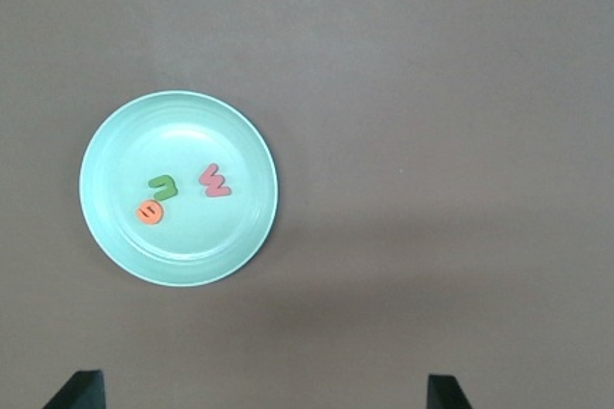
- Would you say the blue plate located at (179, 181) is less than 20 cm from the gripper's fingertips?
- nope
